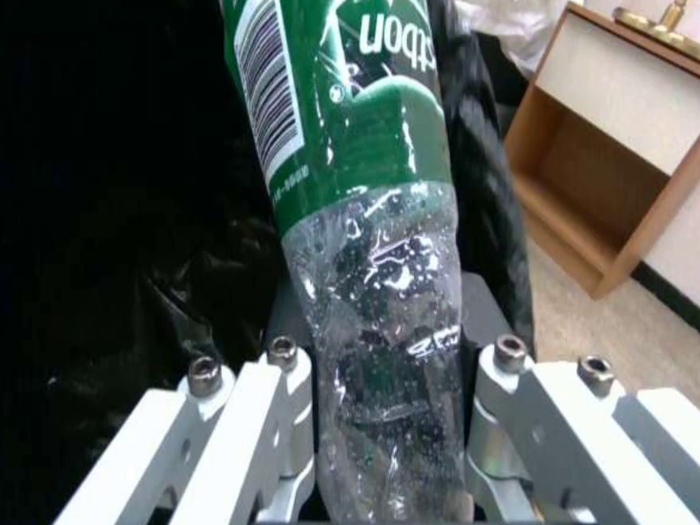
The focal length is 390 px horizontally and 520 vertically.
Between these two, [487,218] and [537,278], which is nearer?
[487,218]

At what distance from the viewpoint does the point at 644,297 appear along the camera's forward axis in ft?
3.824

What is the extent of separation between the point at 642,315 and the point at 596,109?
0.447m

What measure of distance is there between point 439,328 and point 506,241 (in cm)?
7.8

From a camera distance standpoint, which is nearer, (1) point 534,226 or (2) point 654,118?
(2) point 654,118

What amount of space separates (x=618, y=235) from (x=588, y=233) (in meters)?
0.167

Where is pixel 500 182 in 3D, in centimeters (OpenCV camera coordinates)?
(6.1, -2.5, 16.0)

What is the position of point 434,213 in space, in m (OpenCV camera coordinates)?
(0.021, -0.009, 0.098)

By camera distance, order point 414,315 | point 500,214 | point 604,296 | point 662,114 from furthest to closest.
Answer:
point 604,296
point 662,114
point 500,214
point 414,315

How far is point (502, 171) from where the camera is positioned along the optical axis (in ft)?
0.528

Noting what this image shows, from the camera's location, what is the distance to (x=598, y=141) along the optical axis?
49.67 inches

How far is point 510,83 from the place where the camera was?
1.199 metres

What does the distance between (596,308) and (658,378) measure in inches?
6.72

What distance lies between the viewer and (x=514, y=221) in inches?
6.33

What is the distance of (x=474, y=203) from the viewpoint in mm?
161

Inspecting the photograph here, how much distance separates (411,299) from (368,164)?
2.6 cm

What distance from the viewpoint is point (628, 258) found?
40.47 inches

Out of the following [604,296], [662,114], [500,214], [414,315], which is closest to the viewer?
[414,315]

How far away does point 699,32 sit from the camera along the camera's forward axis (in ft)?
3.510

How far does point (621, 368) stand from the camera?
86.3 cm

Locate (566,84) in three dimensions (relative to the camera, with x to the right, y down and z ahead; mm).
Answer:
(563, -349, 1028)

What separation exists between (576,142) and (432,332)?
145.4 cm
